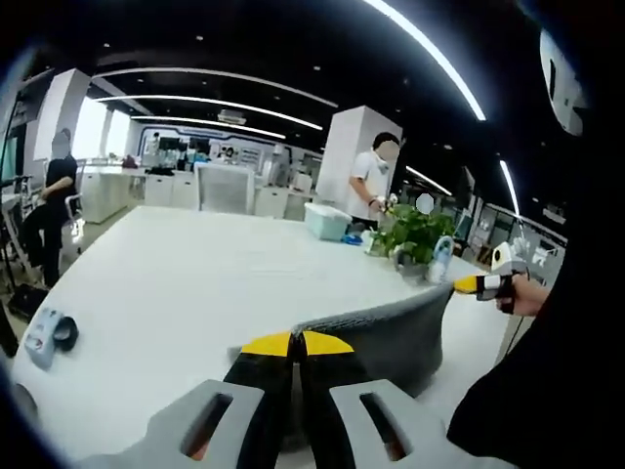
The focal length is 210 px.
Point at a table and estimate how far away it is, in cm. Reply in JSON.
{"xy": [186, 283], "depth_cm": 40.2}
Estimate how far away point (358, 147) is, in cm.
320.0
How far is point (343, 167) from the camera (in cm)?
344.7
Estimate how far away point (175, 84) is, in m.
2.882
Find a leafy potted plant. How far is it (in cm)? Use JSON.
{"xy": [416, 234], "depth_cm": 77.3}
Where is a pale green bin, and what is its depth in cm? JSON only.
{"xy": [327, 222], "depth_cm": 96.5}
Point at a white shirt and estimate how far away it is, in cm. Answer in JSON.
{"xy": [372, 181], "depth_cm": 173.2}
